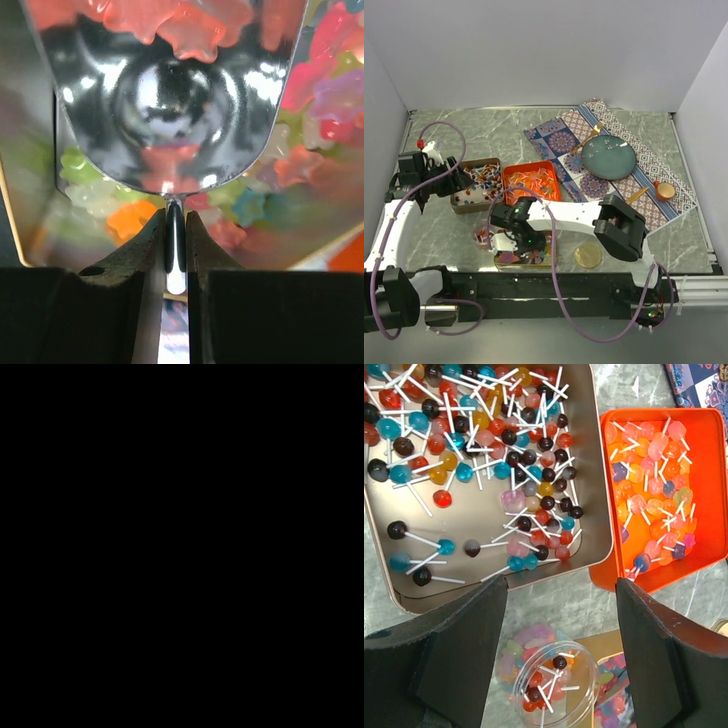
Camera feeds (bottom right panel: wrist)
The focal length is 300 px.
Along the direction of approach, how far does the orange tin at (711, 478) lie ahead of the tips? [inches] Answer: Approximately 9.1 in.
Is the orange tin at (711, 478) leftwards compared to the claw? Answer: no
